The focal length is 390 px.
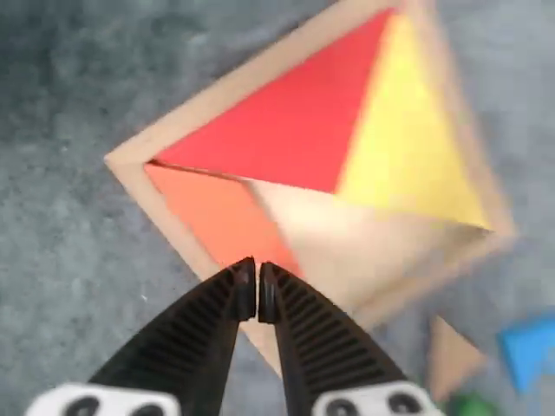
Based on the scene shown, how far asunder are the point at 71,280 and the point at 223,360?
89 mm

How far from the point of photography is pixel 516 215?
0.578 ft

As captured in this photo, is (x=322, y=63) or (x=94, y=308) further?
(x=94, y=308)

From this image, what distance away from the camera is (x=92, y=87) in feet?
0.453

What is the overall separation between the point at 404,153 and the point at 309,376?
9.7 cm

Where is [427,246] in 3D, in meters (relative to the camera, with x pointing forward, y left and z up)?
(0.172, -0.067, -0.019)

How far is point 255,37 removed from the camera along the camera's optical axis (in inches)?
5.54

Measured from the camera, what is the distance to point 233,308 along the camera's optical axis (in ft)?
0.358

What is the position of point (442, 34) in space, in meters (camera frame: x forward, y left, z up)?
(0.149, -0.064, 0.064)

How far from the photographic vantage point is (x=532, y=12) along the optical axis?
151 millimetres

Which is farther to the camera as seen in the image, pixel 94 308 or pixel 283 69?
pixel 94 308

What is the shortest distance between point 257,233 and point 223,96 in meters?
0.052

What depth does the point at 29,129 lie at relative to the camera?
0.139 meters

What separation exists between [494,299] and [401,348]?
0.165 feet

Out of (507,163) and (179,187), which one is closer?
(179,187)

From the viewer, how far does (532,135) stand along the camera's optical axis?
6.54 inches

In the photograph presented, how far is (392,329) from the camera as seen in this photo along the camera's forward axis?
0.610 feet

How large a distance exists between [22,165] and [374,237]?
13.8 cm

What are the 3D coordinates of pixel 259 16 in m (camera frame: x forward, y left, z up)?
(0.139, 0.005, 0.066)

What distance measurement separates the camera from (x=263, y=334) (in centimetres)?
16.6

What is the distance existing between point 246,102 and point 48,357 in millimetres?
133
